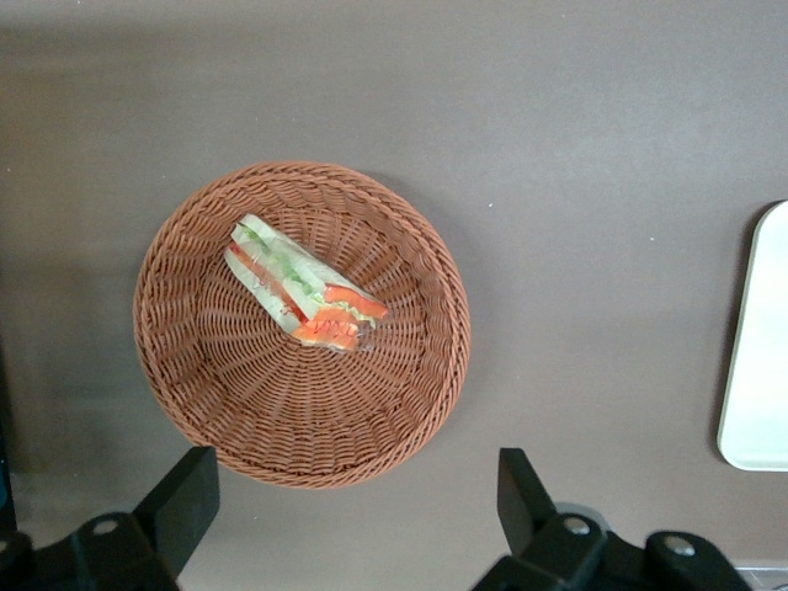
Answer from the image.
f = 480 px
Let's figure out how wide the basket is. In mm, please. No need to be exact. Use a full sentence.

The physical width of the basket comes out to 293 mm.

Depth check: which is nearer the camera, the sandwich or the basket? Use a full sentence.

Between the sandwich and the basket, the one that comes first in depth is the sandwich.

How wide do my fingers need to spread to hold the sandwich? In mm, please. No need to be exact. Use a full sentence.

The span of the sandwich from edge to edge is 58 mm.

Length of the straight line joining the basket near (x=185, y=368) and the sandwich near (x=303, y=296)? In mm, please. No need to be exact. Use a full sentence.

In the real scene, the basket and the sandwich are separated by 187 mm, point to point.

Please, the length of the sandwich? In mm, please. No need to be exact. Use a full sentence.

The true length of the sandwich, not its pixel size, is 139 mm.

